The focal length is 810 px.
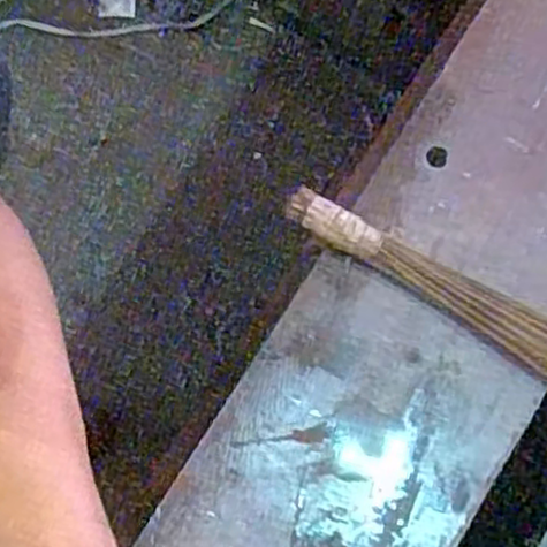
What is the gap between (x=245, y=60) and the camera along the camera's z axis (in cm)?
42.7

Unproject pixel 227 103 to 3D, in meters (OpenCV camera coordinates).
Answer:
(-0.026, -0.094, 0.442)

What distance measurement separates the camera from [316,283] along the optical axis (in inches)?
18.98

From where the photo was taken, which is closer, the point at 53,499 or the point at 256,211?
the point at 53,499

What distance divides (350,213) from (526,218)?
0.11 m

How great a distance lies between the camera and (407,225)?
49.4 cm

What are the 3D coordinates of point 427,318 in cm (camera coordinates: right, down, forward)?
(8.7, 2.6, 49.0)

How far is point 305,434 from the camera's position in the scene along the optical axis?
473mm

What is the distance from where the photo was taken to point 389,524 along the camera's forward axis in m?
0.47

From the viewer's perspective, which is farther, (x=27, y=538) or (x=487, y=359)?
(x=487, y=359)

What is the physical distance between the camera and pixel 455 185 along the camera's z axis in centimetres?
50.9

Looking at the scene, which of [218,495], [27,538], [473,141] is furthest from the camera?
[473,141]

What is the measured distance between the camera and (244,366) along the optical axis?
477 mm

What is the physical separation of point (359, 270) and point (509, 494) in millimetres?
150

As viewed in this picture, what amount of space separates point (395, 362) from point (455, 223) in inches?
3.56

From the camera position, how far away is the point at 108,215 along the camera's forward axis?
454mm

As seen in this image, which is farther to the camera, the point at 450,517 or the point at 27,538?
the point at 450,517

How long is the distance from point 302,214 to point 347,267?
0.04 metres

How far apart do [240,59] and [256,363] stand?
0.17 m

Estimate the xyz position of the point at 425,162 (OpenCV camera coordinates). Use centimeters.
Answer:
(9.0, -6.7, 50.6)

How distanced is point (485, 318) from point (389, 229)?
7.4cm

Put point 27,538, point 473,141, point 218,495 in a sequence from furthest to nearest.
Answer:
point 473,141 → point 218,495 → point 27,538

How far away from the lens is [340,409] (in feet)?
1.57
